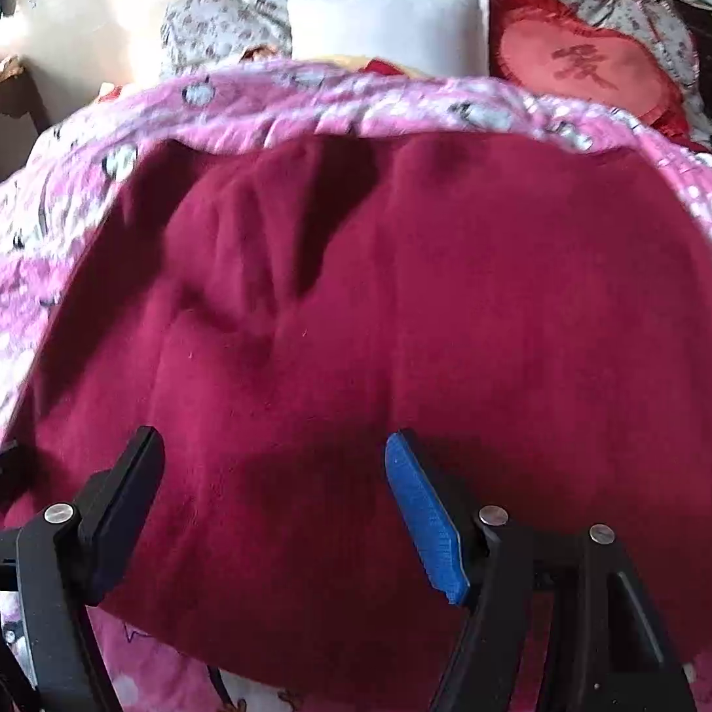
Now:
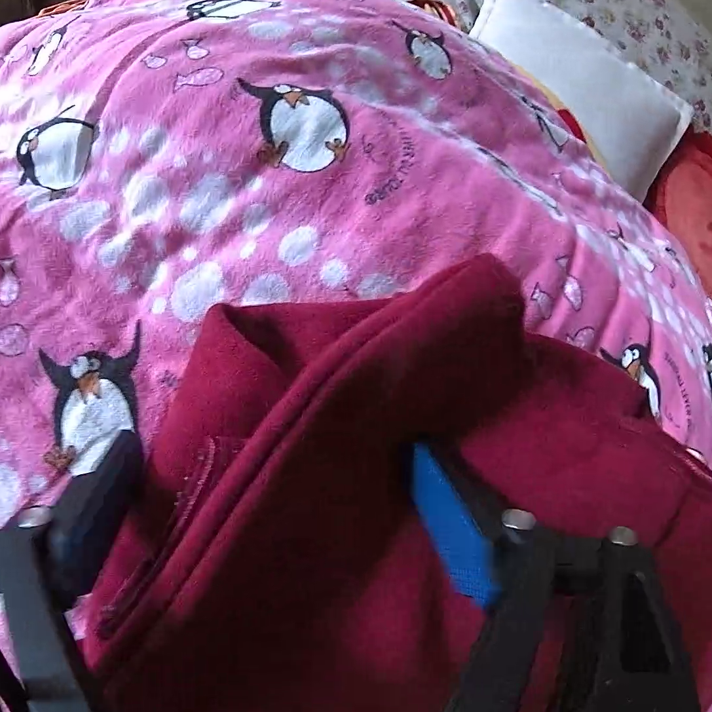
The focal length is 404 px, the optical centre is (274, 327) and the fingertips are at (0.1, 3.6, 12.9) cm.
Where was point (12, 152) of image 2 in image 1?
[11, 245]
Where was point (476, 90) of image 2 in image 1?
[234, 93]
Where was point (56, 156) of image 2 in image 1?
[32, 234]
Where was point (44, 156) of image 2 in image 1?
[27, 237]
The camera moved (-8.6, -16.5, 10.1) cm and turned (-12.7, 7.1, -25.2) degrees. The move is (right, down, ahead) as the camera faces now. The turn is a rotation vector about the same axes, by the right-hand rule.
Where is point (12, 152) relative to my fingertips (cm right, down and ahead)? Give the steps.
In image 1: (11, 245)
Lens distortion: too large to triangulate
Depth by eye ≈ 15.9 cm
Right of the camera ≈ -13.3 cm
Down from the camera ≈ -8.9 cm
From the fingertips = (right, down, depth) - fingertips = (-13.3, -8.9, 15.9) - (0.1, 3.6, 12.9) = (-13.4, -12.5, 3.0) cm
Would the fingertips close on that exact spot? no
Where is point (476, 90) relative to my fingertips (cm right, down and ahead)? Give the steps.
In image 1: (234, 93)
Lens distortion: too large to triangulate
Depth by eye ≈ 20.0 cm
Right of the camera ≈ 12.9 cm
Down from the camera ≈ -15.1 cm
From the fingertips = (right, down, depth) - fingertips = (12.9, -15.1, 20.0) - (0.1, 3.6, 12.9) = (12.8, -18.7, 7.1) cm
Would the fingertips close on that exact spot? no
